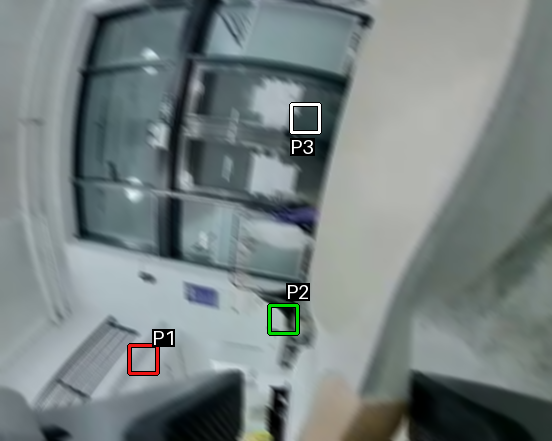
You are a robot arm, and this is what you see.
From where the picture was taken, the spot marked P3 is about 2.47 meters away.
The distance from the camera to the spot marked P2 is 2.74 meters.
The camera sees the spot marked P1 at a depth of 2.43 meters.
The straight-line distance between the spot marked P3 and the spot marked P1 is 3.63 meters.
